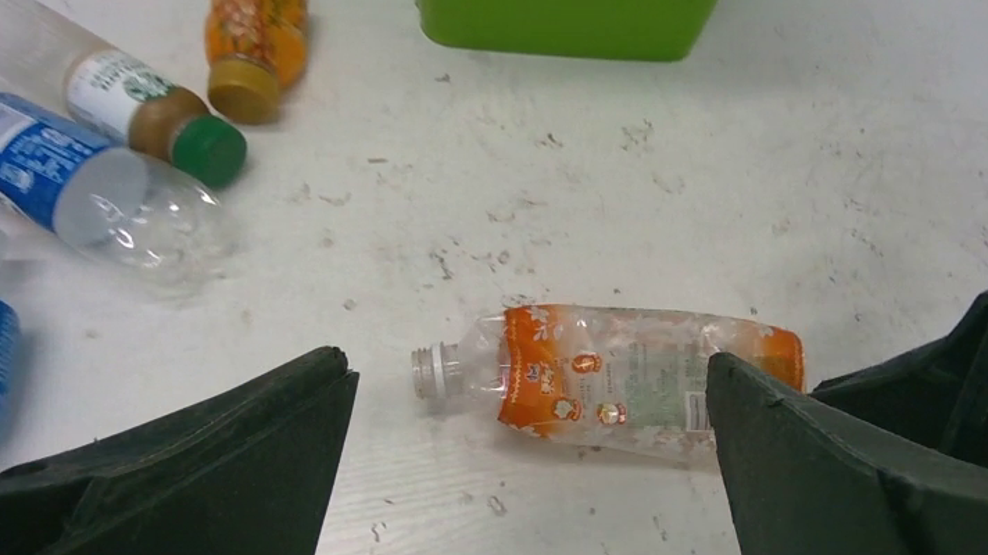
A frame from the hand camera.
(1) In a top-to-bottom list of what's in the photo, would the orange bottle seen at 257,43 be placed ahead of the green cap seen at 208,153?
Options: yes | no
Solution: yes
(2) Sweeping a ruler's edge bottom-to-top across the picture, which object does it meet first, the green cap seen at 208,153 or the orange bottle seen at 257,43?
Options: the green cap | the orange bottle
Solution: the green cap
